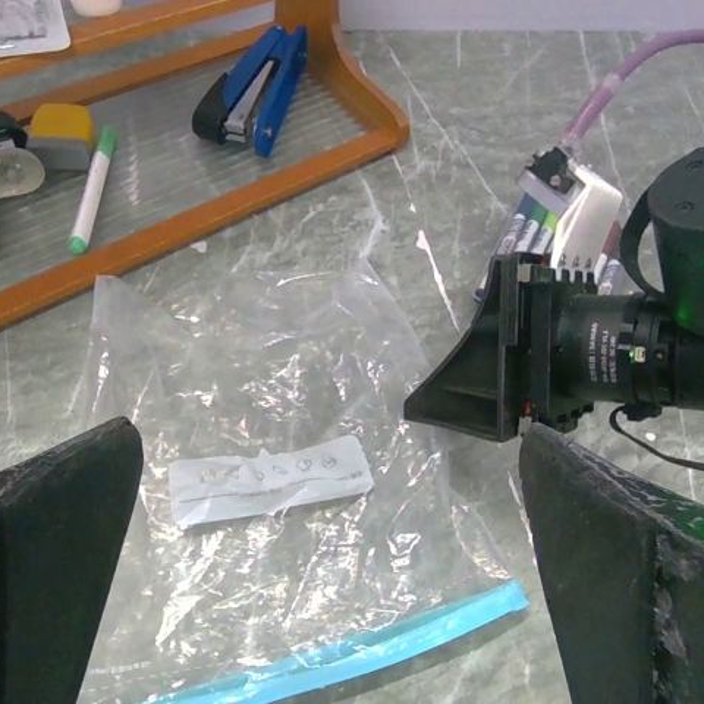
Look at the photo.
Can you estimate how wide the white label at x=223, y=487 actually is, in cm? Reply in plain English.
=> To fit around the white label at x=223, y=487, the fingers should spread 3.7 cm.
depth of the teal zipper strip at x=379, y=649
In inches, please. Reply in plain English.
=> The teal zipper strip at x=379, y=649 sits 13.7 in from the camera.
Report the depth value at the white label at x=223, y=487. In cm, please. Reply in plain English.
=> The distance between the lens and the white label at x=223, y=487 is 39.2 cm.
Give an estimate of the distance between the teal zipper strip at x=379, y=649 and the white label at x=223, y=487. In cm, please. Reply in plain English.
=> The white label at x=223, y=487 lies at a distance from the teal zipper strip at x=379, y=649 of about 13.2 cm.
